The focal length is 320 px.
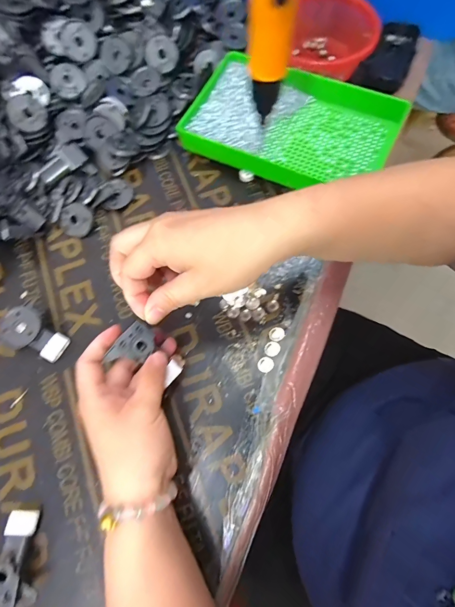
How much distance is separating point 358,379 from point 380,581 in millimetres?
322

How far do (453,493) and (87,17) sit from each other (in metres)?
0.63

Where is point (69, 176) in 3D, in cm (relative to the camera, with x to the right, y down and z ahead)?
(-19.9, -16.0, 40.5)

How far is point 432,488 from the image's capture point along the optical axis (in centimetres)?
21.6

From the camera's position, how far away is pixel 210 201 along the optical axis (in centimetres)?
41.2

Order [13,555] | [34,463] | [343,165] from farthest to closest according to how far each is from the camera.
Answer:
[343,165]
[34,463]
[13,555]

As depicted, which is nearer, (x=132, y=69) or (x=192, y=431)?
(x=192, y=431)

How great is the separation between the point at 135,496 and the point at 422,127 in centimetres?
137.0

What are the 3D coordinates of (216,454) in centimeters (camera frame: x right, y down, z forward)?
(-1.1, 15.0, 32.1)

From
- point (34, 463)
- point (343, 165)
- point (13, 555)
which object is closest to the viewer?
point (13, 555)

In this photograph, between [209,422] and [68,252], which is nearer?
[209,422]

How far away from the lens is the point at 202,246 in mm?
219

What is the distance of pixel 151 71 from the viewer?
42.2 cm

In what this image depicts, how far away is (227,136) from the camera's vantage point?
0.41 m

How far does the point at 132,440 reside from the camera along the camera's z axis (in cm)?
25.2

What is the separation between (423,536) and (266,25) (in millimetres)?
365

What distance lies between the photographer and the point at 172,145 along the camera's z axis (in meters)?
0.44

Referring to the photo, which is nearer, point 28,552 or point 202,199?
point 28,552

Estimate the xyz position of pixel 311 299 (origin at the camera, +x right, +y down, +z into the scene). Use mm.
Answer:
(95, -5, 361)

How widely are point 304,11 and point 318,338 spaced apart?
477 millimetres

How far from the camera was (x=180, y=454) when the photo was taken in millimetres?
321

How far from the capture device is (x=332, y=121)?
16.36 inches

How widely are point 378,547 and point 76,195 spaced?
0.47 meters
